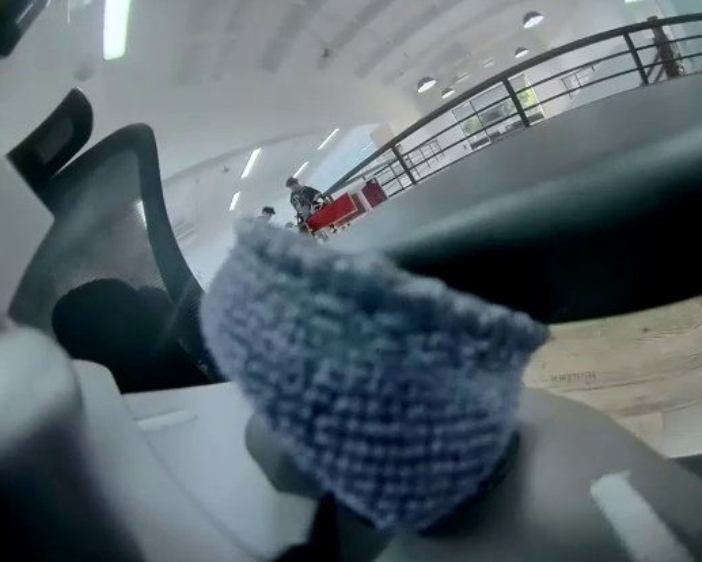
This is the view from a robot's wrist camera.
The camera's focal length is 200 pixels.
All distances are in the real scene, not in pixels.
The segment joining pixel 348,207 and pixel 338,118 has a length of 2354 mm.
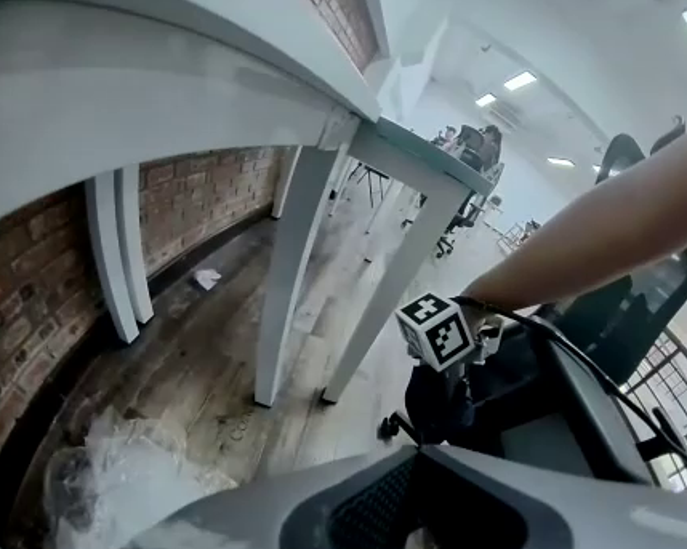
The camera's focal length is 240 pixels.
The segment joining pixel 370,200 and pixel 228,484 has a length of 2944 mm.
